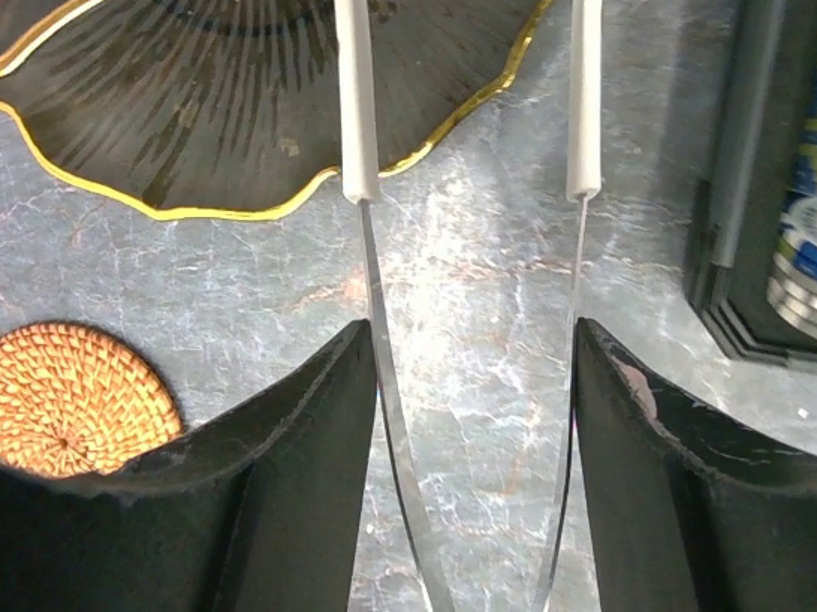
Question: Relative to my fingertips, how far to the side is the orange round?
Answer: 17.5 centimetres to the left

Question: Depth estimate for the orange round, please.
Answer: about 27.5 centimetres

